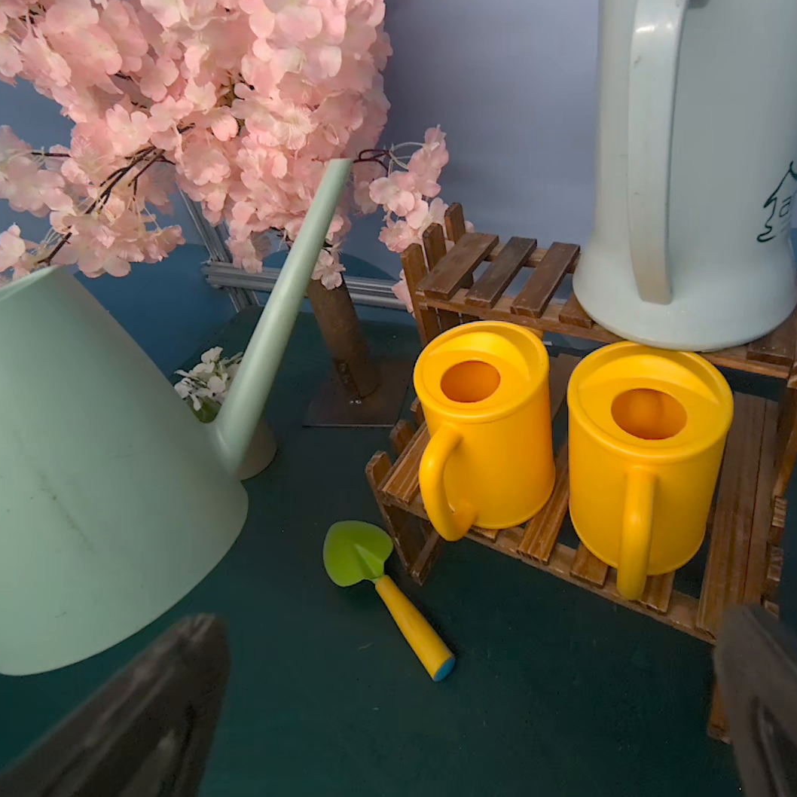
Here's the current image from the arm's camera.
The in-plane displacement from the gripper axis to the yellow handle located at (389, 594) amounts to 6.0 centimetres left and 32.6 centimetres down.
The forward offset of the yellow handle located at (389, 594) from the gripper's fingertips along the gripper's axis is 29.3 centimetres.
